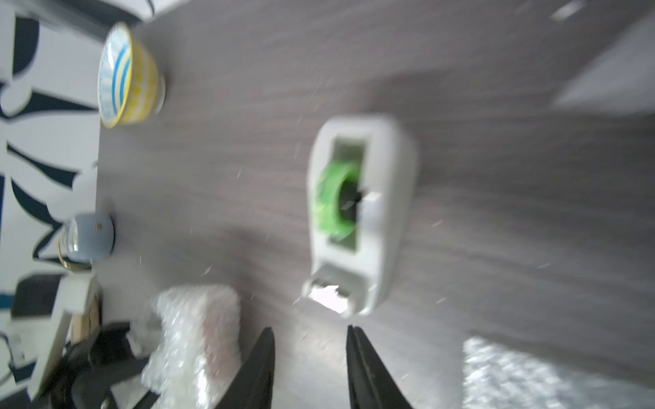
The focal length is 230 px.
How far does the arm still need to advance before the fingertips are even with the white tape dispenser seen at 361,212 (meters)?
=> Looks like 0.054 meters.
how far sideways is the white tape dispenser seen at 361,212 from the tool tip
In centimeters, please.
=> I'd say 2.3 centimeters right.
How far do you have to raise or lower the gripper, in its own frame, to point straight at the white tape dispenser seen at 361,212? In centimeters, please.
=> Go 2.6 centimeters up.
